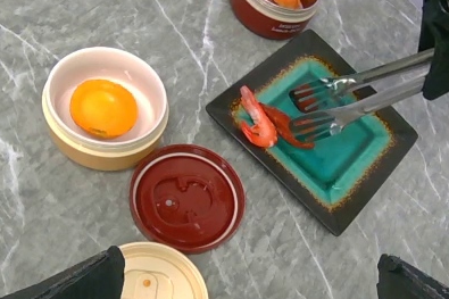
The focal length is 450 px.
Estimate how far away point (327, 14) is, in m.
0.653
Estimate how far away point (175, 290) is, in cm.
42.4
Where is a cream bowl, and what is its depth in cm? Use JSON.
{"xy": [105, 144], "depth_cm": 40.5}
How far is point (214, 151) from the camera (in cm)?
50.2
